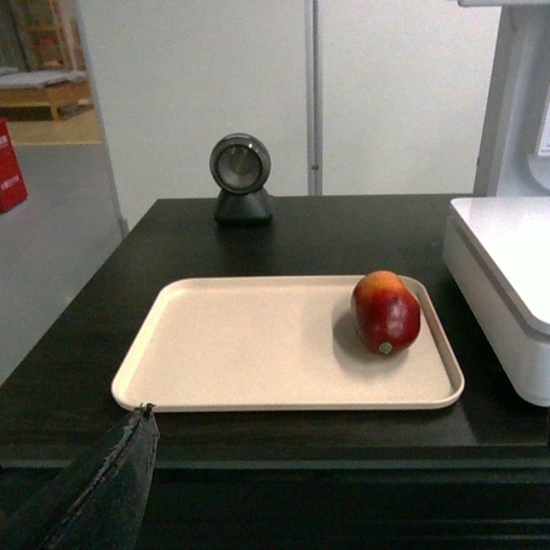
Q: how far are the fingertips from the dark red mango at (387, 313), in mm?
336 millimeters

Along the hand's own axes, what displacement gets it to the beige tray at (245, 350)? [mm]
left: 64 millimeters; down: 213 millimeters; forward: 307 millimeters

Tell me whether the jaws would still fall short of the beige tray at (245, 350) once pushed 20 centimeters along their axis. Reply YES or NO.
YES

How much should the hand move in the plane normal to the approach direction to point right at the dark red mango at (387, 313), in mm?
right: 66 millimeters; down: 159 millimeters

